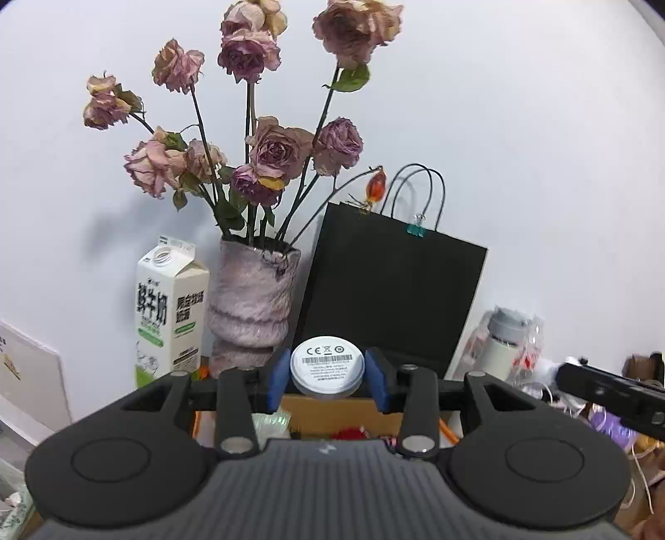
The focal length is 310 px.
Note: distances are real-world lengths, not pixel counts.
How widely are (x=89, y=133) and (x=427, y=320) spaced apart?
2.475ft

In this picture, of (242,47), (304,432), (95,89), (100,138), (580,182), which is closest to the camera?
(242,47)

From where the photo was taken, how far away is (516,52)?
0.48 m

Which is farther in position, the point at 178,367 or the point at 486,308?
the point at 486,308

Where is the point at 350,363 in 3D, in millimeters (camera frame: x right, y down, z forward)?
(9, 38, 133)

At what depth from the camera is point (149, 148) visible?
0.870 ft

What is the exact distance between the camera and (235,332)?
1.417 ft

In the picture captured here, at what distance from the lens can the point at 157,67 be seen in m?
0.26

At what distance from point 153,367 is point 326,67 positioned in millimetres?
564

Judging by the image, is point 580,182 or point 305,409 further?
point 580,182

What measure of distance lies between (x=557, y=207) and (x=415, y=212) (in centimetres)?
37.9

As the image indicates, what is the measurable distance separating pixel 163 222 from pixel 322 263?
0.32m

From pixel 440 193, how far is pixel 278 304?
0.36 meters

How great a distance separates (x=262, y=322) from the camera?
0.44 metres

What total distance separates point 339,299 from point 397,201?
218mm

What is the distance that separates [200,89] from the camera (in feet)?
1.51

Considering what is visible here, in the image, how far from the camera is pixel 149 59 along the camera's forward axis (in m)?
0.43

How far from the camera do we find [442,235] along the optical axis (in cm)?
45.5

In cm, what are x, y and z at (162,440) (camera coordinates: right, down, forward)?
(-3.7, 3.6, 5.5)

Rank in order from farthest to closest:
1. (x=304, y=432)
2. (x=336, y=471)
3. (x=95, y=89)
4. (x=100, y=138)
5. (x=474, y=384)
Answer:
1. (x=100, y=138)
2. (x=304, y=432)
3. (x=95, y=89)
4. (x=474, y=384)
5. (x=336, y=471)

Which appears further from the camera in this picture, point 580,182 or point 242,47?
point 580,182

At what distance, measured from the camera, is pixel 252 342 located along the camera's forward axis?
17.35 inches

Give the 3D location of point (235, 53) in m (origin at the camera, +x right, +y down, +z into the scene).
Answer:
(-0.088, -0.209, 0.225)
